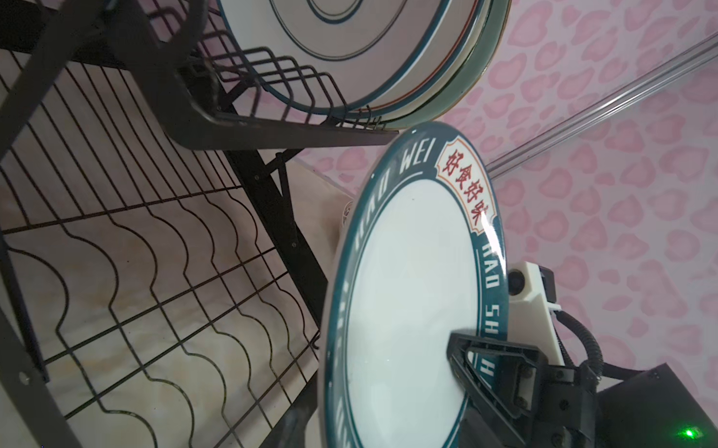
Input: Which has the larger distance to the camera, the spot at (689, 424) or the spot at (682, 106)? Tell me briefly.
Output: The spot at (682, 106) is deeper.
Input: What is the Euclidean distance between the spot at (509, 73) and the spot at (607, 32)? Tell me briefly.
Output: roughly 18.8 cm
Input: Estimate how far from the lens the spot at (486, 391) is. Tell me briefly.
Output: It's 20.7 cm away.
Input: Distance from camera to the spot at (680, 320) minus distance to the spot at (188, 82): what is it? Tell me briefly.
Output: It's 42.6 cm farther away.
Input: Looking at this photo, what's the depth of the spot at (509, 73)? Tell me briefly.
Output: Maybe 62.2 cm.
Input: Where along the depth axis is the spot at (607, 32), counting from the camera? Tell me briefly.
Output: 59.3 cm or so.
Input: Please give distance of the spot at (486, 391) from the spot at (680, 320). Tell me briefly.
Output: Best guess: 62.7 cm.
